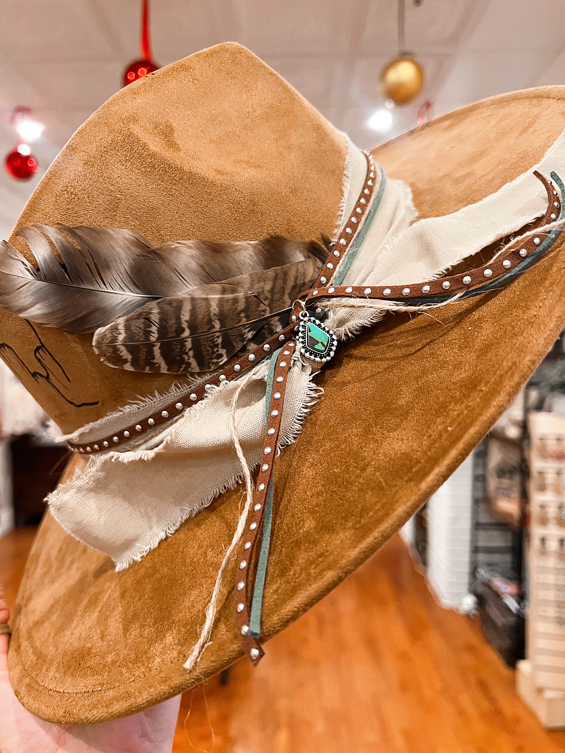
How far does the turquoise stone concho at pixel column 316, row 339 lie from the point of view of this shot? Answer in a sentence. The distance from the camera to the turquoise stone concho at pixel column 316, row 339 is 11.4 inches.
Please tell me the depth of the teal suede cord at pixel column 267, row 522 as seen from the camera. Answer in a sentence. The teal suede cord at pixel column 267, row 522 has a depth from the camera of 10.9 inches.
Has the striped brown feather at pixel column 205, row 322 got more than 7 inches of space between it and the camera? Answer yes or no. yes
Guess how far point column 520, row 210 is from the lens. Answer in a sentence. The photo places point column 520, row 210 at a depth of 11.0 inches.
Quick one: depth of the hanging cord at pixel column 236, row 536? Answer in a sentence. The hanging cord at pixel column 236, row 536 is at a depth of 10.8 inches.
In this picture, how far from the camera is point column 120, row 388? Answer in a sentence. Point column 120, row 388 is at a depth of 12.5 inches.
